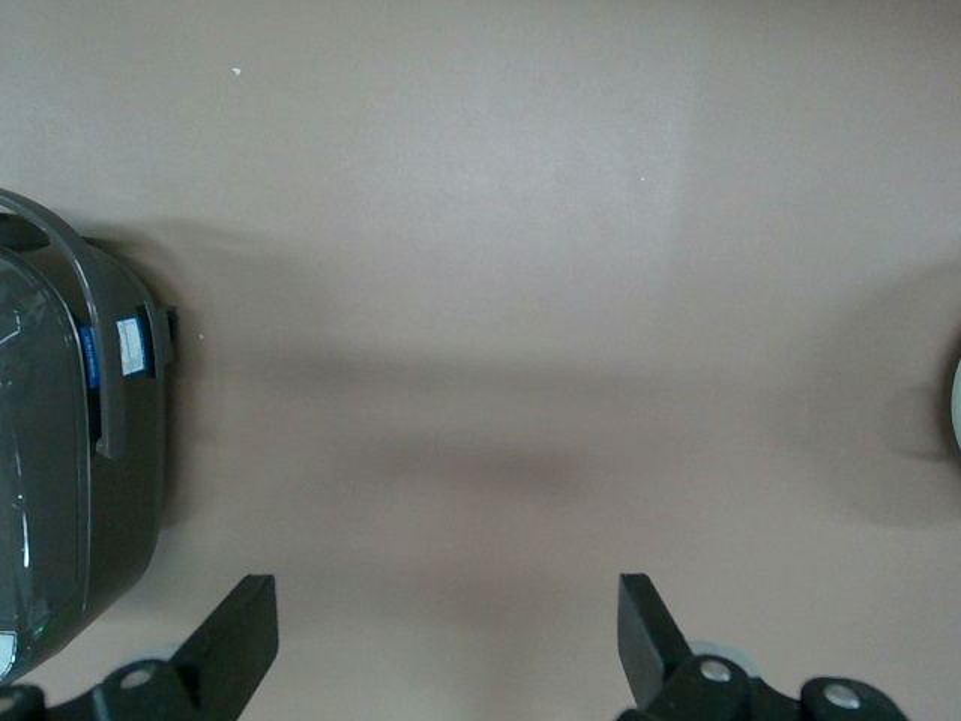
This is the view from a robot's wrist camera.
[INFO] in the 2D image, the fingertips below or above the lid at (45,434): below
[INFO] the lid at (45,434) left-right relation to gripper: left
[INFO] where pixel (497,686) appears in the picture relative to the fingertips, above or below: below
